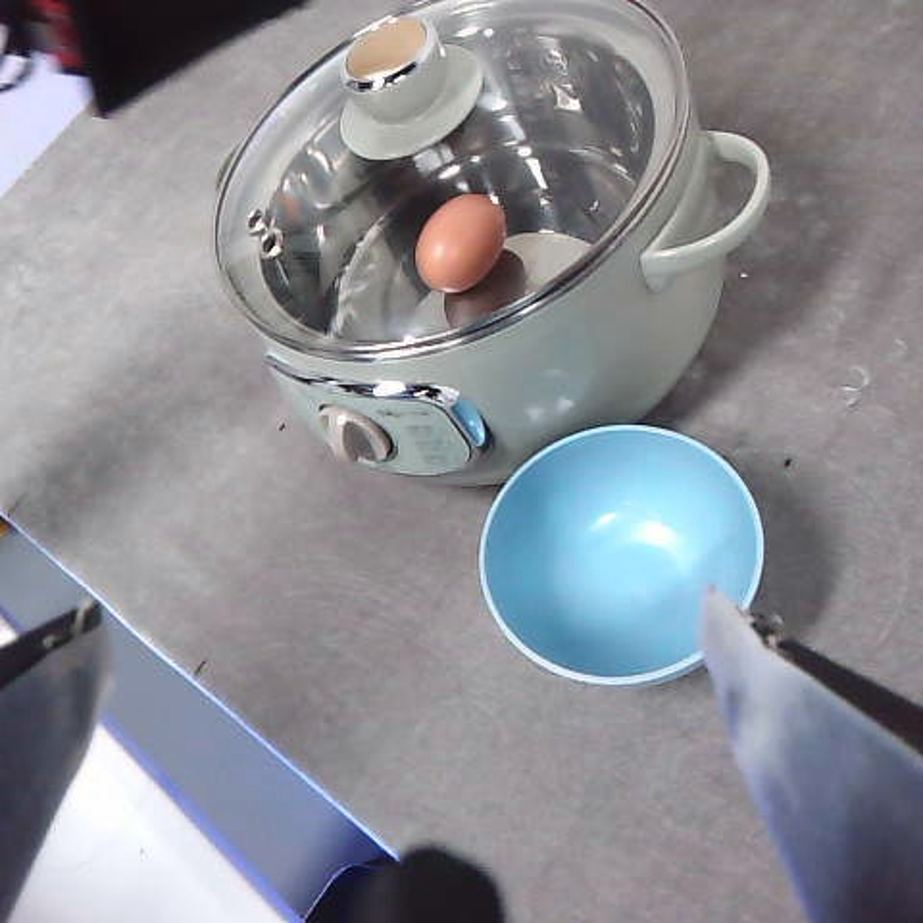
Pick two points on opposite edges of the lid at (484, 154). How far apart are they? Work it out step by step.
Actual span: about 23.3 cm
Edge pixels: (221, 273), (682, 65)
Span in pixels = sqrt((682 - 221)^2 + (273 - 65)^2) = 506 px
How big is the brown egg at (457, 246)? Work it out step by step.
Actual span: about 5.6 cm
Edge pixels: (436, 289), (483, 195)
Span in pixels = sqrt((483 - 436)^2 + (289 - 195)^2) = 105 px
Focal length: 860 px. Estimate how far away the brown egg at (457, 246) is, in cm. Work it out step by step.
Depth = focal length * actual span / span in pixels = 860 * 5.6 / 105 = 45.9 cm
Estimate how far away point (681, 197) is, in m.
0.36
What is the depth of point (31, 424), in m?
0.65
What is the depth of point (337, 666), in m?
0.46
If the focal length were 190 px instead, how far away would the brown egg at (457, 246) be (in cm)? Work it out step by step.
Depth = focal length * actual span / span in pixels = 190 * 5.6 / 105 = 10.1 cm
